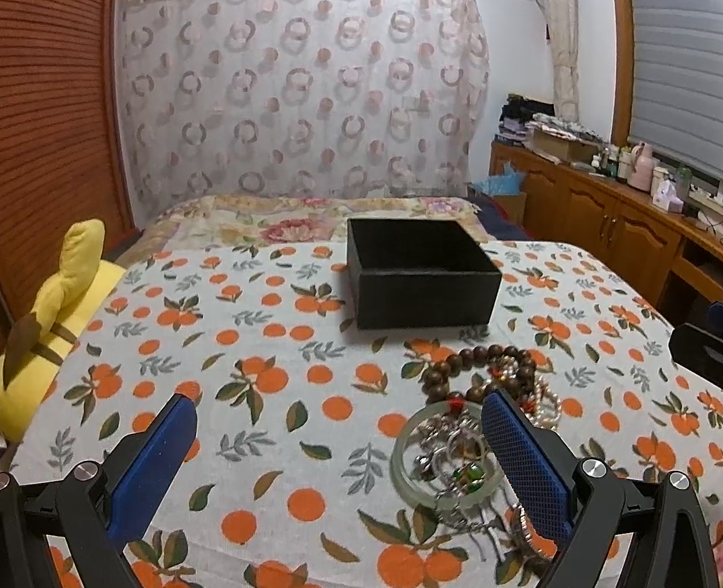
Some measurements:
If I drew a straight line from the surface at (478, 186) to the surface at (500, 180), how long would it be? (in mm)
214 mm

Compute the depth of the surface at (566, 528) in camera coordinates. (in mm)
54 mm

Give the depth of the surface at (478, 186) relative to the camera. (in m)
2.069 m

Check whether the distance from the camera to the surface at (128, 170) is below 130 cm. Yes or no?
no

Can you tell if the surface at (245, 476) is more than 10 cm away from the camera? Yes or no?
yes

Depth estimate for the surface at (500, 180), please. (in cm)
186.9 cm

